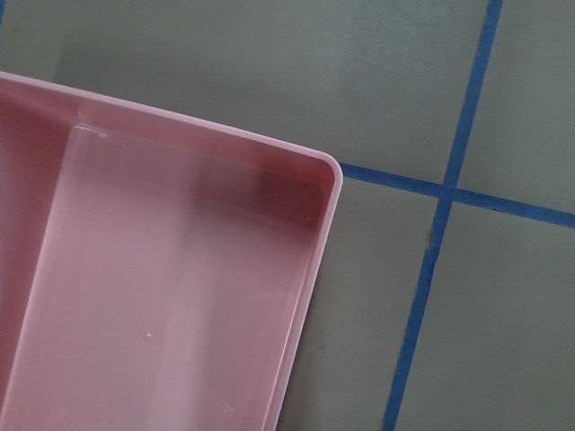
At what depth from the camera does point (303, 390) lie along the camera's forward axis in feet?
1.077

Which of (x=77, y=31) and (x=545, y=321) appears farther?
(x=77, y=31)

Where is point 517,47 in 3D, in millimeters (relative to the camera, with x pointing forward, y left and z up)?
(311, -171, 125)

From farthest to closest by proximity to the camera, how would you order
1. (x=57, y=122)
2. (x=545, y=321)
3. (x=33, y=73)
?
(x=33, y=73) → (x=57, y=122) → (x=545, y=321)

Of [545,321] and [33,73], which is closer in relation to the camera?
[545,321]

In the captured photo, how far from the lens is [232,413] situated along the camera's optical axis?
0.333m

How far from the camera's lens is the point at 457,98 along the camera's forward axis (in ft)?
1.035

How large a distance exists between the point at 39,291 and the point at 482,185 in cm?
37.0

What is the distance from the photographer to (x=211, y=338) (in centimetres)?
33.5

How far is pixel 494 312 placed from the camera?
0.312 metres

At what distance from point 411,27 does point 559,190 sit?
0.165 metres

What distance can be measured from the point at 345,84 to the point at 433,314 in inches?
7.49

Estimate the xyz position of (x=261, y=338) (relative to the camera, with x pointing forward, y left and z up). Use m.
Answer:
(0.330, 0.021, -0.099)

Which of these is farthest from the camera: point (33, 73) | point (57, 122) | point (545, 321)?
point (33, 73)

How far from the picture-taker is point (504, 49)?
312mm

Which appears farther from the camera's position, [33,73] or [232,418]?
[33,73]

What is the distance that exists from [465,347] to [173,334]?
0.229 m

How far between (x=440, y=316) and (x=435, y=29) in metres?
0.220

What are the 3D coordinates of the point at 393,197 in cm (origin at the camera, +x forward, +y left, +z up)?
(32.1, -8.1, 1.2)

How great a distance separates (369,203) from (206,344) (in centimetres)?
17.3

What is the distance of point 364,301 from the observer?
12.72 inches

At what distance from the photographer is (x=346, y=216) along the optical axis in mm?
325

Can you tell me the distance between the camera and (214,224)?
335mm
